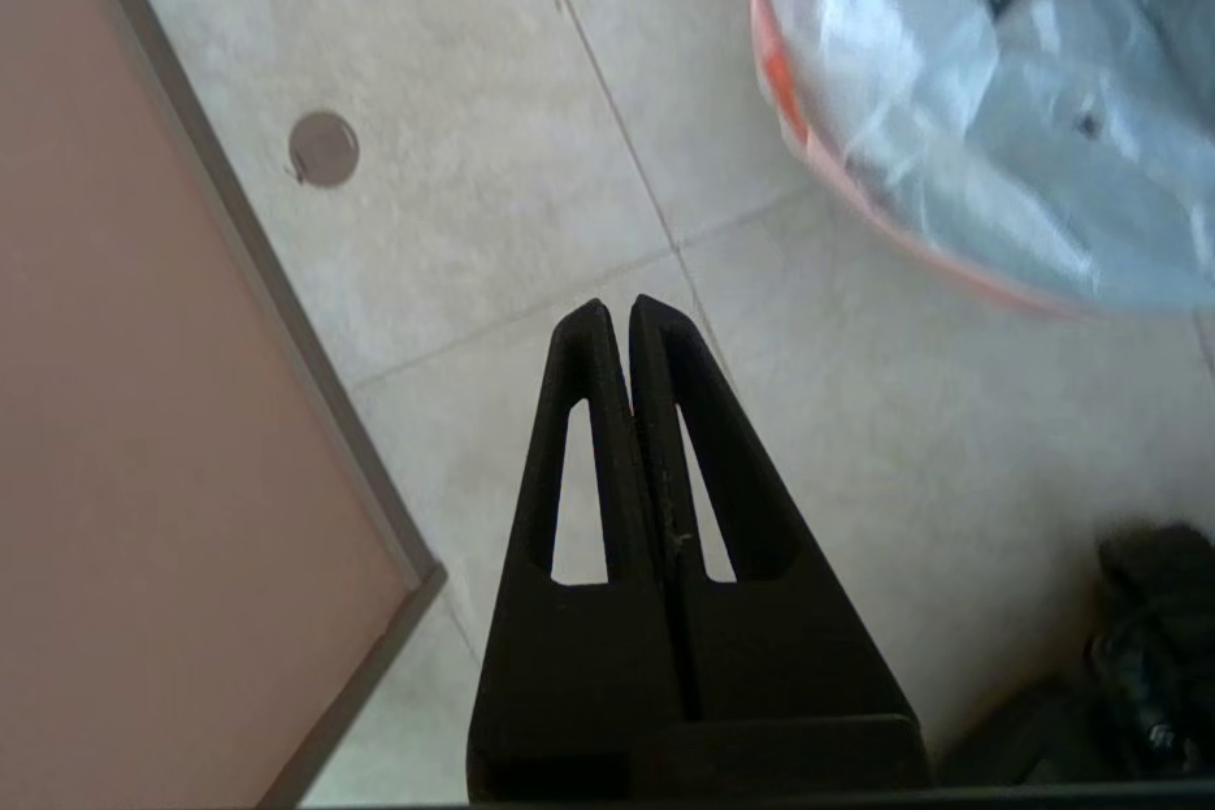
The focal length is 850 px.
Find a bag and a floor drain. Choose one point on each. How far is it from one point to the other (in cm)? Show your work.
Bag: at (1022, 81), depth: about 33.7 cm
Floor drain: at (324, 148), depth: about 67.7 cm
Offset across the image: about 37.6 cm
Depth offset = 67.7 - 33.7 = 34.0 cm
Total distance = sqrt(offset across the image^2 + depth offset^2) = sqrt(37.6^2 + 34.0^2) = 50.7 cm
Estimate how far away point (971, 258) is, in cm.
32.4
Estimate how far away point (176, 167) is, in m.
0.645
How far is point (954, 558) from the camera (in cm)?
65.3
